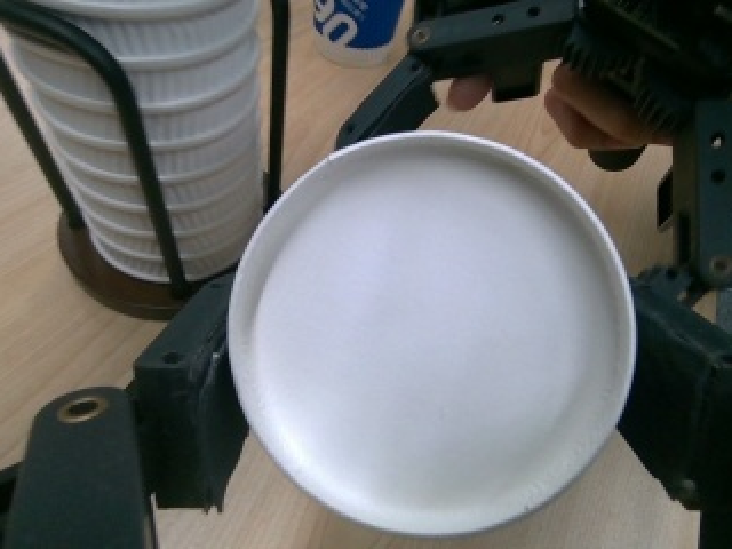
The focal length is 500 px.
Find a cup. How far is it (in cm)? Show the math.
Location: (355, 24)
Opposite edges: (316, 33), (394, 33)
Size in pixels = 394 - 316 = 78 px
Real size ≈ 5.7 cm
Depth = focal length · real size / size in pixels = 500 · 5.7 / 78 = 36.5 cm
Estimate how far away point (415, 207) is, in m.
0.074
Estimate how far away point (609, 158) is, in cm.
21.8
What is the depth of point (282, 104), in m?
0.202
